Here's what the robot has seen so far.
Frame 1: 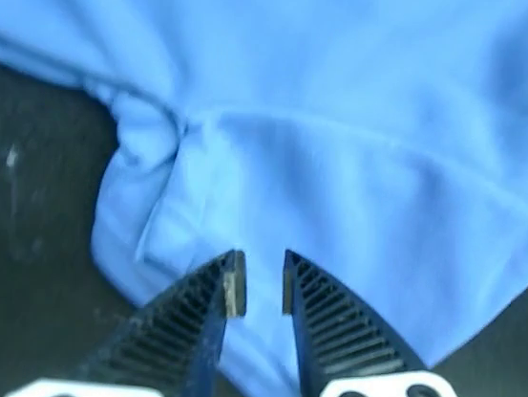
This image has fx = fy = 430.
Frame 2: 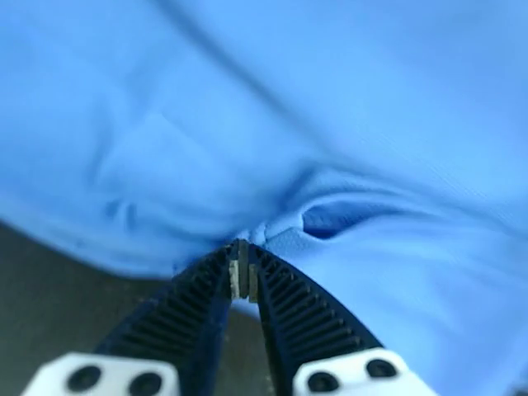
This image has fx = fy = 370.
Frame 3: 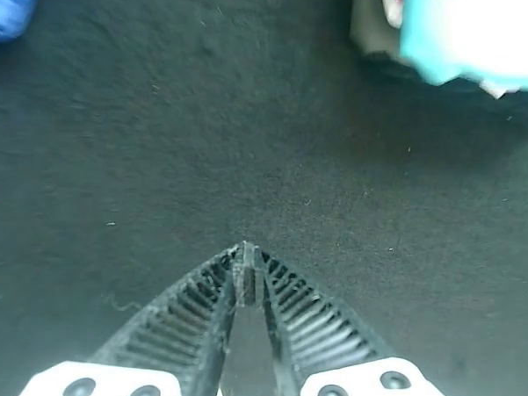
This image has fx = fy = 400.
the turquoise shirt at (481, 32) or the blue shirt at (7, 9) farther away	the blue shirt
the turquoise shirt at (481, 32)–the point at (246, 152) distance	13 cm
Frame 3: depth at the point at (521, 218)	25 cm
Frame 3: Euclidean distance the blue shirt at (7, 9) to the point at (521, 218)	32 cm
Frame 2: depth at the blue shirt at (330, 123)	15 cm
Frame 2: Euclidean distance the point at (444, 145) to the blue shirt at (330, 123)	5 cm
